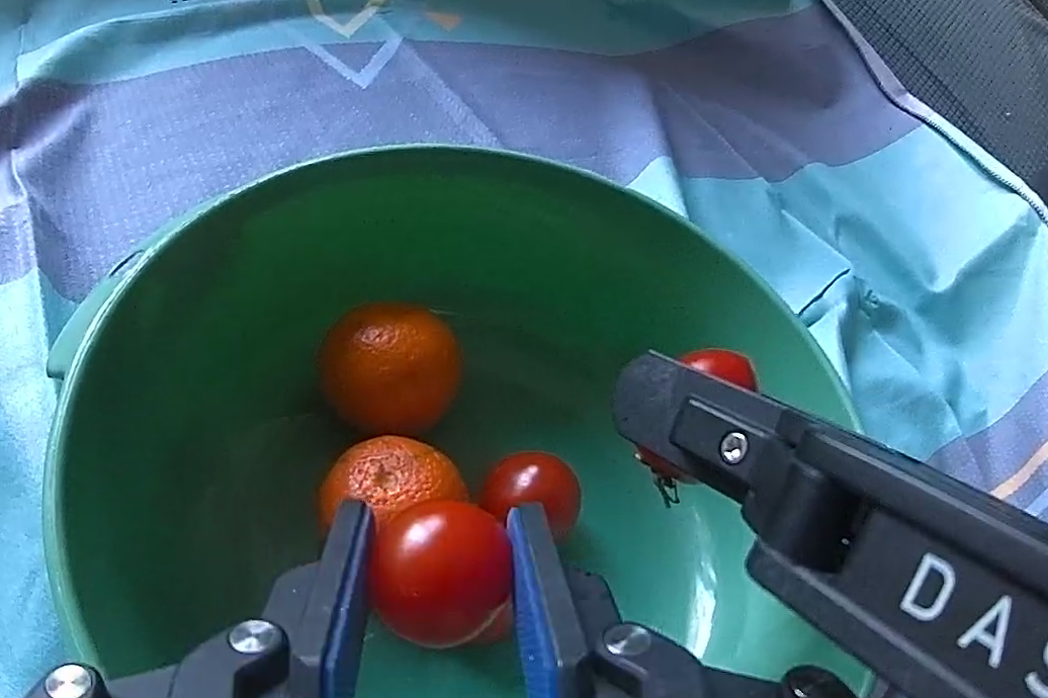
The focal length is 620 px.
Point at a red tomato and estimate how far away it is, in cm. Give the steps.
Pixel: (527, 477)
Opposite edges: (487, 475), (580, 505)
Span in pixels = √((580 − 487)² + (505 − 475)²) = 98 px
Physical span ≈ 2.9 cm
Depth = focal length × physical span / span in pixels = 620 × 2.9 / 98 = 18.3 cm
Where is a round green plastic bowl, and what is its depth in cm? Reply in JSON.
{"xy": [195, 440], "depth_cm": 16.5}
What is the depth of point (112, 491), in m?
0.121
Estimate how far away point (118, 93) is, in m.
0.281
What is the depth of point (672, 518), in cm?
19.9
